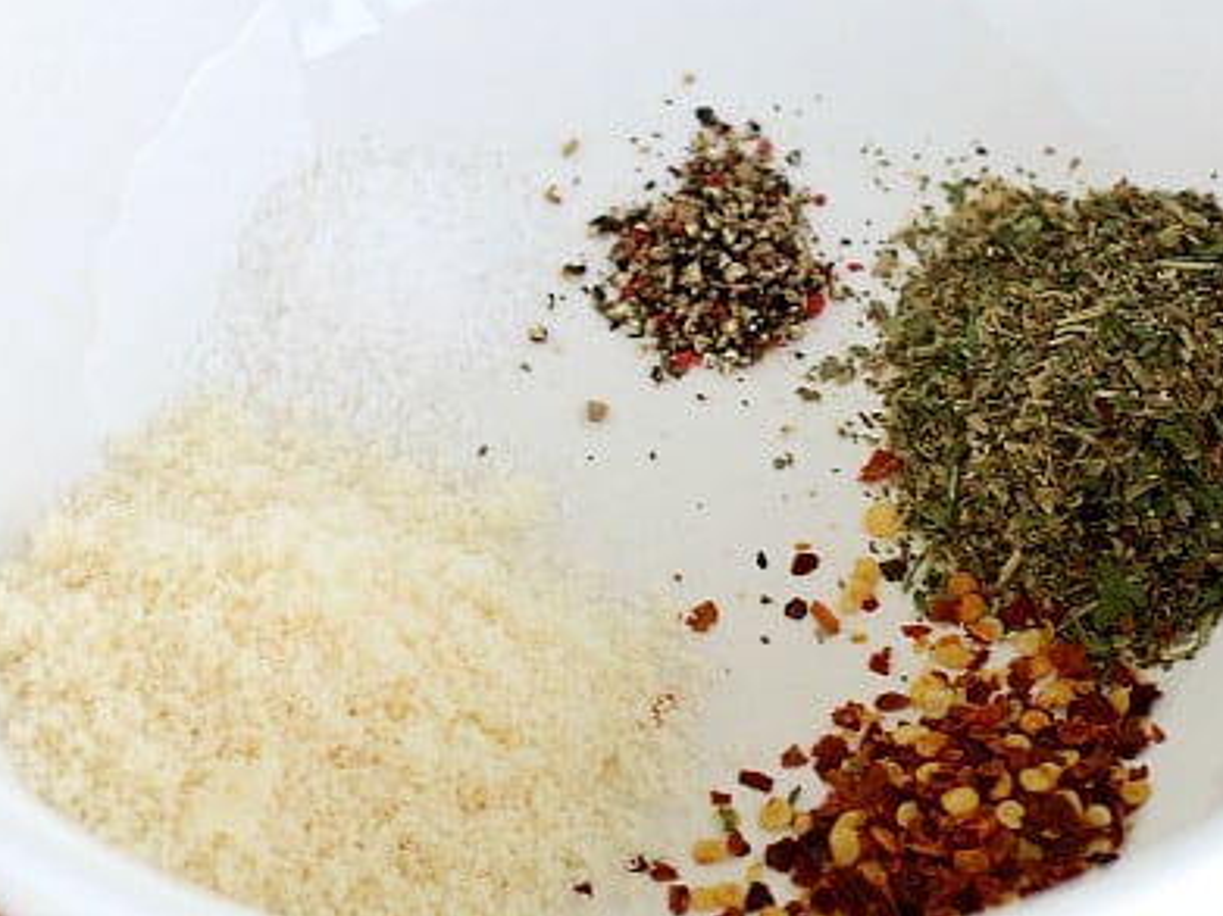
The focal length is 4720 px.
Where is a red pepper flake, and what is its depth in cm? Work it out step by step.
Pixel: (946, 795)
Edge pixels: (683, 908), (1152, 683)
Size in pixels = sqrt((1152 - 683)**2 + (908 - 683)**2) = 520 px
Real size ~ 5.1 cm
Distance = focal length * real size / size in pixels = 4720 * 5.1 / 520 = 46.3 cm
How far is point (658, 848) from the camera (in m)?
0.469
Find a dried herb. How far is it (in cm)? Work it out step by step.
Pixel: (1096, 401)
Edge pixels: (971, 182), (1215, 620)
Size in pixels = sqrt((1215 - 971)**2 + (620 - 182)**2) = 501 px
Real size ~ 5.2 cm
Distance = focal length * real size / size in pixels = 4720 * 5.2 / 501 = 49.0 cm
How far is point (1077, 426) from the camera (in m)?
0.490
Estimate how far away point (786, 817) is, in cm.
46.8
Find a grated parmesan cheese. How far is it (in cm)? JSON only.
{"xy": [333, 686], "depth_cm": 46.5}
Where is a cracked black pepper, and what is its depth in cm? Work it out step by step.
Pixel: (714, 254)
Edge pixels: (658, 379), (764, 132)
Size in pixels = sqrt((764 - 658)**2 + (379 - 132)**2) = 269 px
Real size ~ 2.9 cm
Distance = focal length * real size / size in pixels = 4720 * 2.9 / 269 = 50.9 cm
